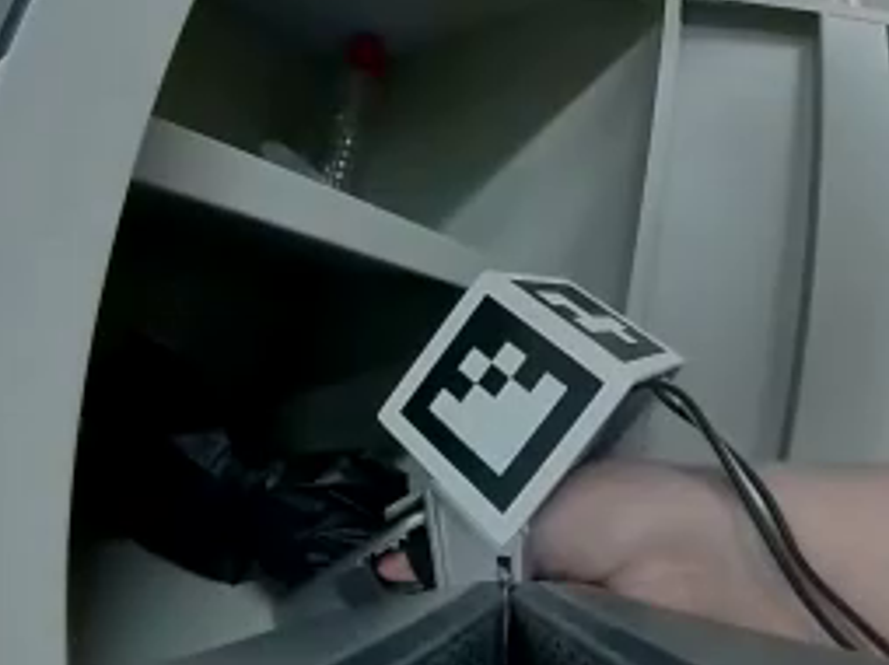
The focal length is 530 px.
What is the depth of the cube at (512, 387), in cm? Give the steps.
Physical size ≈ 6.7 cm
Edge pixels: (443, 326), (586, 454)
Size in pixels = √((586 - 443)² + (454 - 326)²) = 192 px
Distance from the camera = focal length × physical size / size in pixels = 530 × 6.7 / 192 = 18.5 cm
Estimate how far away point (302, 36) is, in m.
0.466
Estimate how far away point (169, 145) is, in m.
0.138
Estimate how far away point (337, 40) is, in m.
0.467
